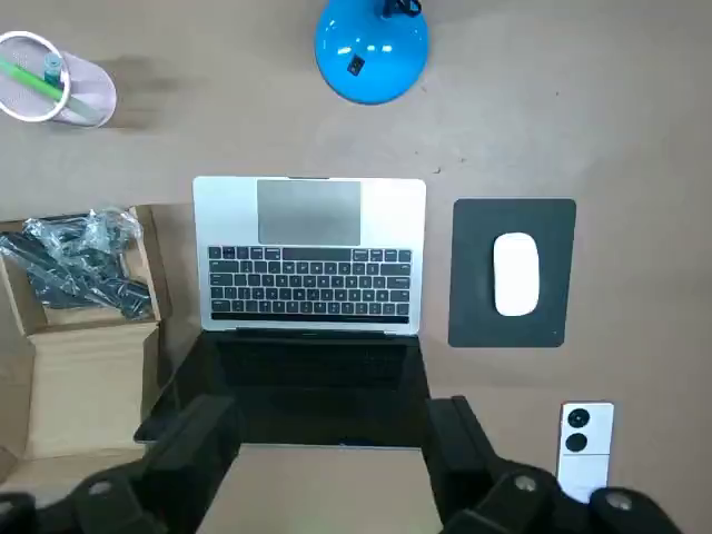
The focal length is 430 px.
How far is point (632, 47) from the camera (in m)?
0.527
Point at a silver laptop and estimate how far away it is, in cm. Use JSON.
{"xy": [300, 253], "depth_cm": 58.1}
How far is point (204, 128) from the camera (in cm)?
55.5
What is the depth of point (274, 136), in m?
0.556
